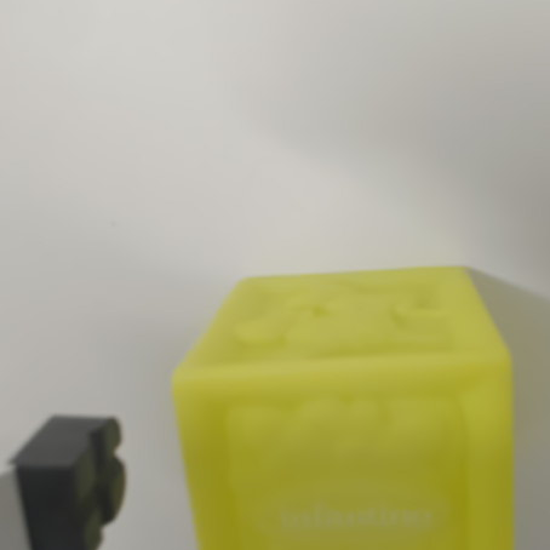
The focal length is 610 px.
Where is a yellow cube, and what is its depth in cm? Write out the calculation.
Pixel: (343, 399)
Endpoints: (180, 419), (512, 416)
Size in pixels = √((512 − 180)² + (419 − 416)²) = 332 px
Physical size ≈ 5.3 cm
Distance from the camera = focal length × physical size ÷ size in pixels = 610 × 5.3 ÷ 332 = 9.7 cm
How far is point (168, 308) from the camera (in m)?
0.145
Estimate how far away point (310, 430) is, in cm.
9.8
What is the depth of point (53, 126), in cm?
13.4
